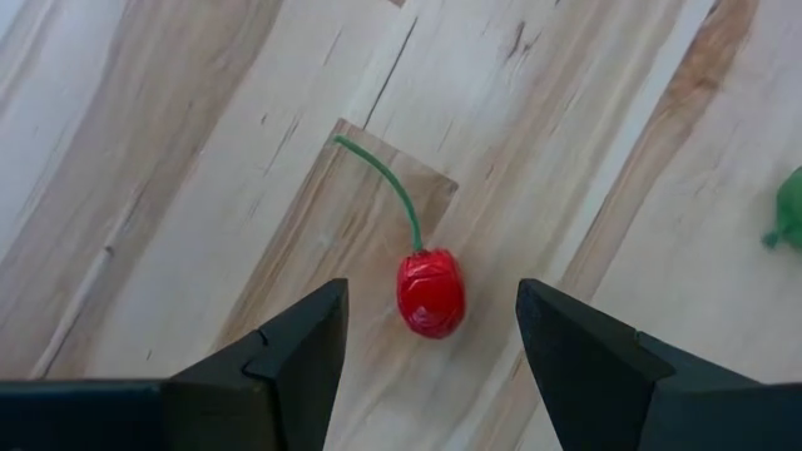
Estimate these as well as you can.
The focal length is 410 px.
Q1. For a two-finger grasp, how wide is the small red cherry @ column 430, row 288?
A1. 2.0 cm

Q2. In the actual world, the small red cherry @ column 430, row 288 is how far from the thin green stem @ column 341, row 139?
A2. 5.4 cm

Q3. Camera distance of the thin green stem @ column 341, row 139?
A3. 12.8 cm

